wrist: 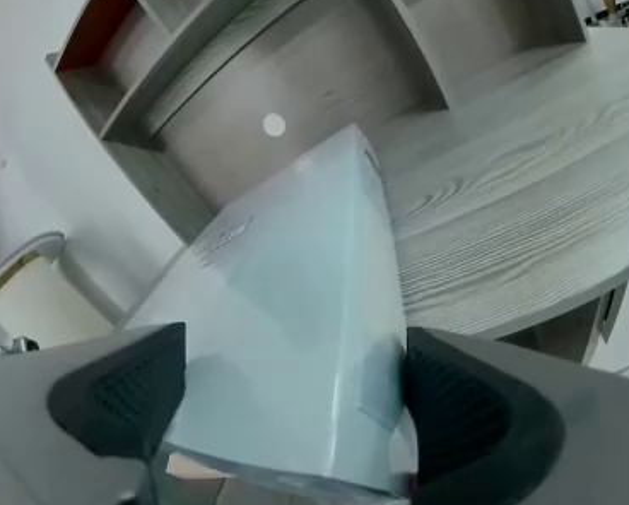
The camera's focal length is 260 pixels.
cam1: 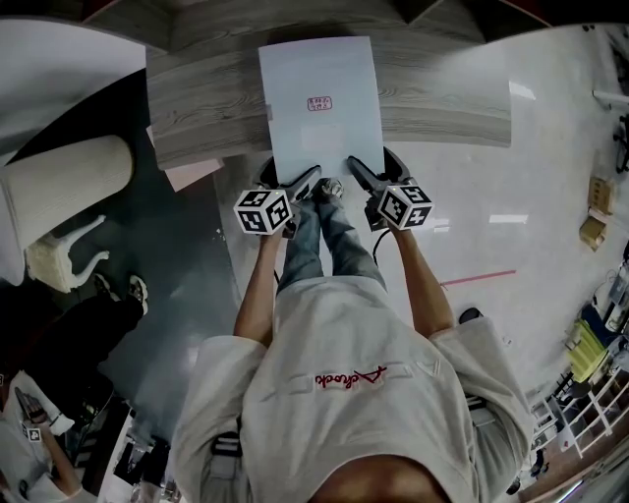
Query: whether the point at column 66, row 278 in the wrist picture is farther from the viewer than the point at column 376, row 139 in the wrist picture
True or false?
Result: true
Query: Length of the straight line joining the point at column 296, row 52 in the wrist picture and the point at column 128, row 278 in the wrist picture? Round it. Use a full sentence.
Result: The straight-line distance between the point at column 296, row 52 in the wrist picture and the point at column 128, row 278 in the wrist picture is 1.14 m.
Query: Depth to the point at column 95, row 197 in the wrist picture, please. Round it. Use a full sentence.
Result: As far as I can tell, the point at column 95, row 197 in the wrist picture is 0.74 m from the camera.
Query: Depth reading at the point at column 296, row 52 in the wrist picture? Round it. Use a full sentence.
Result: The distance from the camera to the point at column 296, row 52 in the wrist picture is 0.38 m.
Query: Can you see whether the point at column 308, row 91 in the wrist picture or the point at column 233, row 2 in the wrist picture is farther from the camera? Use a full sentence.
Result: Of the point at column 308, row 91 in the wrist picture and the point at column 233, row 2 in the wrist picture, the more remote from the camera is the point at column 308, row 91 in the wrist picture.
